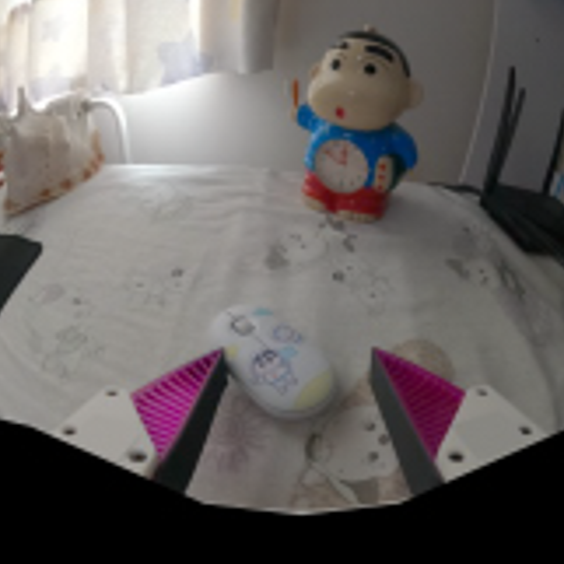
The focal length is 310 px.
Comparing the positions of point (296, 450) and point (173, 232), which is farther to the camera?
point (173, 232)

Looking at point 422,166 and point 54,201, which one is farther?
point 422,166

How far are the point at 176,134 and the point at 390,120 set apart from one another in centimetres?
58.3

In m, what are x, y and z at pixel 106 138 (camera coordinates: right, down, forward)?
(-0.486, -0.365, 0.663)

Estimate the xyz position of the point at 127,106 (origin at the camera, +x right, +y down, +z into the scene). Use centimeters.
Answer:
(-40.7, -42.7, 61.5)

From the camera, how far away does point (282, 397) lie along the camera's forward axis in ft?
0.555

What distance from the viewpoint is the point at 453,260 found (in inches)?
12.20

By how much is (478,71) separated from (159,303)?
712 millimetres

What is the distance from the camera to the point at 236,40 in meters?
0.430

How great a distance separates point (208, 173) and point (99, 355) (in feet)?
1.029

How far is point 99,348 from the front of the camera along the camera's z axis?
0.709 ft

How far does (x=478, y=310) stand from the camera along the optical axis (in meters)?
0.258

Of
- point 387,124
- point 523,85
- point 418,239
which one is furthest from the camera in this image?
point 523,85

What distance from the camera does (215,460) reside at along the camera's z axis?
16.8cm

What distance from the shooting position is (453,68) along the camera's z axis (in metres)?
0.444

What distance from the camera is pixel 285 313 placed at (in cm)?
25.6

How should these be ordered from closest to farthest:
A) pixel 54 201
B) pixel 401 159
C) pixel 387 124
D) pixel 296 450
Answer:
pixel 296 450 < pixel 387 124 < pixel 401 159 < pixel 54 201

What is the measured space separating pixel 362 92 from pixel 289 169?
0.465 meters

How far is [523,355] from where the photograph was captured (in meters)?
0.216

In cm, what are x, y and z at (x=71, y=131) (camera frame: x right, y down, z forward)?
(-36.5, -23.4, 37.7)

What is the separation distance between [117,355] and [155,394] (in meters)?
0.132

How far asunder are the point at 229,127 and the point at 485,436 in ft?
2.377

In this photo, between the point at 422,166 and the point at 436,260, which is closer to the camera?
the point at 436,260
